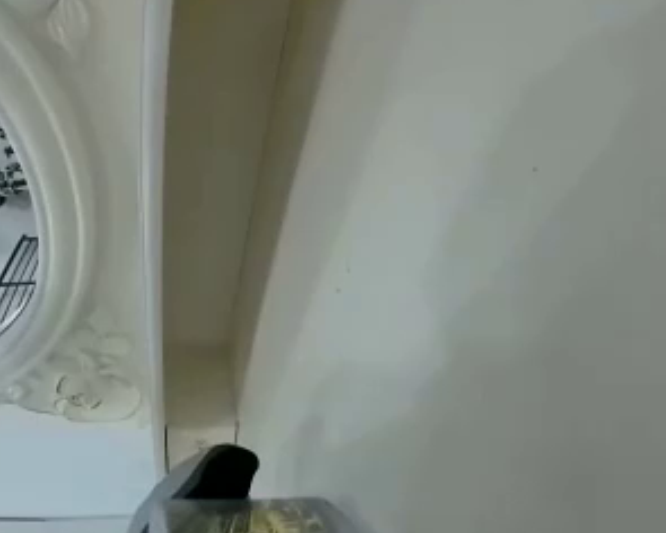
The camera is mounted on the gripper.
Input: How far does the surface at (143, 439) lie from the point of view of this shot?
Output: Around 0.434 meters
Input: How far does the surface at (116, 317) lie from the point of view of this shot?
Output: Around 0.302 meters
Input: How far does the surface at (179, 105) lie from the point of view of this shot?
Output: Around 0.215 meters
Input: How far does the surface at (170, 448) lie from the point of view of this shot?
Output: Around 0.292 meters
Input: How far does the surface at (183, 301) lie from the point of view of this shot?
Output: Around 0.303 meters
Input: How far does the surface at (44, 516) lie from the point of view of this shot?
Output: Around 0.563 meters
